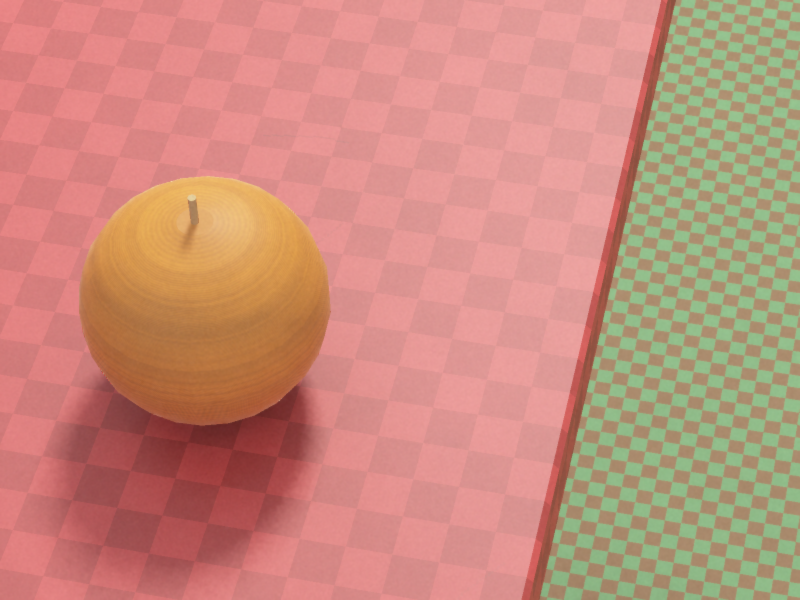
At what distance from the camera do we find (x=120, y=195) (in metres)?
0.846

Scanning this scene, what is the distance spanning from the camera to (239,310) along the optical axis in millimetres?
733

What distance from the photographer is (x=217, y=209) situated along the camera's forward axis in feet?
2.446

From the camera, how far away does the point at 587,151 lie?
2.800ft

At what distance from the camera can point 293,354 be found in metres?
0.748

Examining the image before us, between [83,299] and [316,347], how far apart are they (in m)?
0.071

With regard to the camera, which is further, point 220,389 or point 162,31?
point 162,31

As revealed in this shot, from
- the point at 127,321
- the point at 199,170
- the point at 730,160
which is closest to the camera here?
the point at 127,321

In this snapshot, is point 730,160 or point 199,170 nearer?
point 199,170

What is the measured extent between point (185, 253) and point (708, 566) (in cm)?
105.3

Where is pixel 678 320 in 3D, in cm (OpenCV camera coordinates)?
(20.6, 1.5, 187.9)

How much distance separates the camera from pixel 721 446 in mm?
1801

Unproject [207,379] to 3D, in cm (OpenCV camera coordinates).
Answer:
(-5.6, 2.3, 73.8)

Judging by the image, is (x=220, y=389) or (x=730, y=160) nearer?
(x=220, y=389)

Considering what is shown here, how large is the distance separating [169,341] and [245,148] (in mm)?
141

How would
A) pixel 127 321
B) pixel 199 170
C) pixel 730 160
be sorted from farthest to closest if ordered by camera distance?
1. pixel 730 160
2. pixel 199 170
3. pixel 127 321

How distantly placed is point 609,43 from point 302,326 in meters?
0.199

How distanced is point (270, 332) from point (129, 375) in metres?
0.044

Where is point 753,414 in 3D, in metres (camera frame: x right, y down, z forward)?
(0.253, 0.082, 1.819)

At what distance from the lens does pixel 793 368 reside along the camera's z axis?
184.6 centimetres

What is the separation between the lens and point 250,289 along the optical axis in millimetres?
734

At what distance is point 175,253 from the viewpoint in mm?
736

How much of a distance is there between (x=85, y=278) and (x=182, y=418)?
51 millimetres
